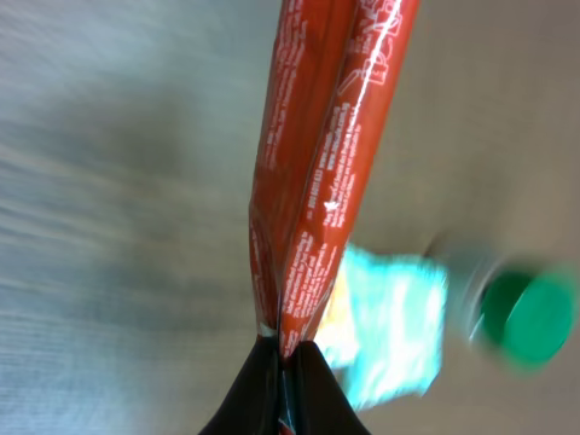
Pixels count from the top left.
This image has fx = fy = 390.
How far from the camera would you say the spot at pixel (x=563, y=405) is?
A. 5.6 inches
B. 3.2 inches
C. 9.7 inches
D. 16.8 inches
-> D
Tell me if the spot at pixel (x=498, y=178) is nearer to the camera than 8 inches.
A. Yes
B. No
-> B
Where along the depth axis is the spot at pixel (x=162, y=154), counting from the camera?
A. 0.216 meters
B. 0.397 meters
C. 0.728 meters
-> A
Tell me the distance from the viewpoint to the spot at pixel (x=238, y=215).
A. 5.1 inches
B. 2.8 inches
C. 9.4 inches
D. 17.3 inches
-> C
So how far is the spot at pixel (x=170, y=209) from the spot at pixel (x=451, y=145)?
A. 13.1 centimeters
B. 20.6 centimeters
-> B
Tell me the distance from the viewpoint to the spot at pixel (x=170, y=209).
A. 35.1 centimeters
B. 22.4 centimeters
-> B
